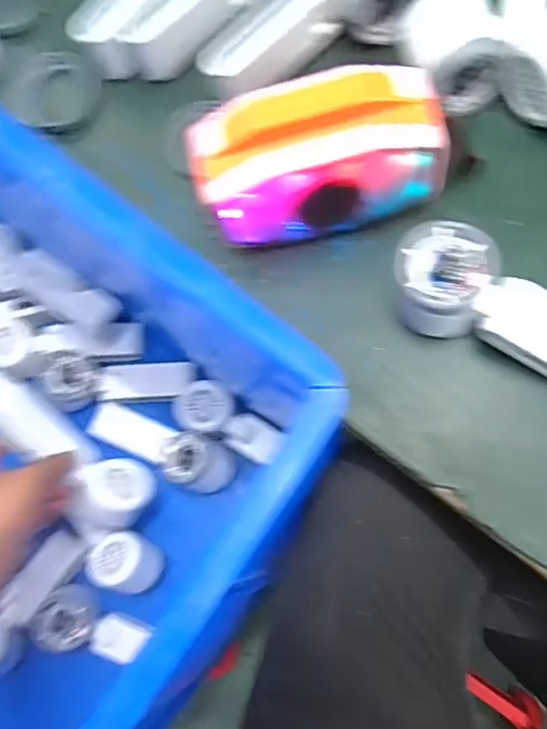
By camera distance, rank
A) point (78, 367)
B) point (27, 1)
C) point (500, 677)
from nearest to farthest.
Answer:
point (27, 1) < point (78, 367) < point (500, 677)

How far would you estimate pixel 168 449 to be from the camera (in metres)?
0.63

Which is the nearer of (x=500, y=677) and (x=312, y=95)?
(x=312, y=95)

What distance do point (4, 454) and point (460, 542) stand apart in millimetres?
429

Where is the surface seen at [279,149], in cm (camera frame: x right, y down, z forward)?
(0.7, -12.3, 38.2)

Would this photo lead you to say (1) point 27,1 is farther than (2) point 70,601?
No

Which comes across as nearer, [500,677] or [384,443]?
[384,443]

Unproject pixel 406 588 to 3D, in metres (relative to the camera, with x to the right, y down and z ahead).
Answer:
(0.103, 0.176, 0.421)

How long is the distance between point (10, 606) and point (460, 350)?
0.54 metres

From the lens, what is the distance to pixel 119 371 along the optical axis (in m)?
0.69

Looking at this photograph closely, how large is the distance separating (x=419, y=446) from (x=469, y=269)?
12.0 centimetres

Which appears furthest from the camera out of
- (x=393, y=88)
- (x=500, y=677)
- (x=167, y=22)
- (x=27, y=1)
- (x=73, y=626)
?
(x=500, y=677)

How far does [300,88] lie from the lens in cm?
37.8

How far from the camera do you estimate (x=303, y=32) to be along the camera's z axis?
18.30 inches

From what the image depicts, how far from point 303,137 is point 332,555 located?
0.931ft

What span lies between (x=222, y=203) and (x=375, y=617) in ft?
1.01

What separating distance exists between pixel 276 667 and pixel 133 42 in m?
0.48

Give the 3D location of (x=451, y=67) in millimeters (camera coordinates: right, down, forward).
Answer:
(119, -186, 408)

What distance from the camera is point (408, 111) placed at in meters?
0.37

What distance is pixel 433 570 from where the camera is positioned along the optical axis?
16.78 inches

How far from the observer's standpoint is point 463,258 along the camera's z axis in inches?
14.47

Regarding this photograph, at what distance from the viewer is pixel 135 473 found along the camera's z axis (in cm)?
59.3

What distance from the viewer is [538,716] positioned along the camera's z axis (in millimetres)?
905
